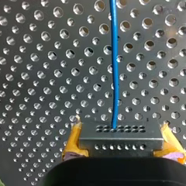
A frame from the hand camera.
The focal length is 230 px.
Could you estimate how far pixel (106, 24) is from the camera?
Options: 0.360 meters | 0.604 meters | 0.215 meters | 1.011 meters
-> 0.215 meters
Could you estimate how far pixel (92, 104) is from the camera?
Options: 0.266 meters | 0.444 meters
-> 0.266 meters
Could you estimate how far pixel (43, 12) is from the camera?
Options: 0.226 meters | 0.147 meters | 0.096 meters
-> 0.226 meters
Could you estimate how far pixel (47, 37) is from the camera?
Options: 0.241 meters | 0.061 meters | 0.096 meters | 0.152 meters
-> 0.241 meters
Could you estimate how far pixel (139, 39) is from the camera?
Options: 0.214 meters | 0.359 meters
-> 0.214 meters
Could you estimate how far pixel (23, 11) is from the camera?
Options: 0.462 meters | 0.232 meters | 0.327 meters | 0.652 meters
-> 0.232 meters
